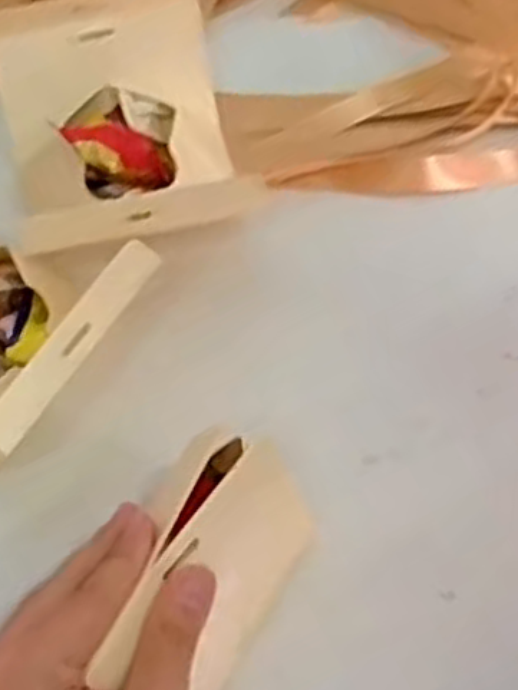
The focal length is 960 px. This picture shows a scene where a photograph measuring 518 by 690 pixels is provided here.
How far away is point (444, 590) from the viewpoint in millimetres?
436

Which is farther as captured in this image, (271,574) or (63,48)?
(63,48)

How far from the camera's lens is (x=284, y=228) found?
0.541 m

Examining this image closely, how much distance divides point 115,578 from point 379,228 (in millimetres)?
273

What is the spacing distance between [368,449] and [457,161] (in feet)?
0.659

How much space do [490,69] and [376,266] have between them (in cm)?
16.7

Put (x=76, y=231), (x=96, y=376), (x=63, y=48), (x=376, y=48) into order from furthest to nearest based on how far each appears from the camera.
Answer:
(x=376, y=48) → (x=63, y=48) → (x=76, y=231) → (x=96, y=376)

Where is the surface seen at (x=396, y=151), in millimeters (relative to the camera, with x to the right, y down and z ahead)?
(81, -114, 590)

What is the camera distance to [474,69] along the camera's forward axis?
0.625 meters

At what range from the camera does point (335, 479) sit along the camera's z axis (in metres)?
0.473

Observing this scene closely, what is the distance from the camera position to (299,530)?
0.425 metres

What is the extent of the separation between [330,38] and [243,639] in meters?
0.425

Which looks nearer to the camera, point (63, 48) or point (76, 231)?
point (76, 231)

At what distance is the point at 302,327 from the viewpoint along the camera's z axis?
0.512 m

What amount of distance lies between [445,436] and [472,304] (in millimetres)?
89

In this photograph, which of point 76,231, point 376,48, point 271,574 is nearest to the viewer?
point 271,574

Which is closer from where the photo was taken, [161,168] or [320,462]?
[320,462]

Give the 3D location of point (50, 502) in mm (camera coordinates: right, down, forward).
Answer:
(-101, 77, 456)

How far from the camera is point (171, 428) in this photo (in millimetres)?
478

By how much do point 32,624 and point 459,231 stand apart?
337mm

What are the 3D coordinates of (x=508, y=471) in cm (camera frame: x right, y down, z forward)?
(12.2, 6.3, 47.4)

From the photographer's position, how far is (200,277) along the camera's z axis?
1.680 feet

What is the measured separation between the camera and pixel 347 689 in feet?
1.347
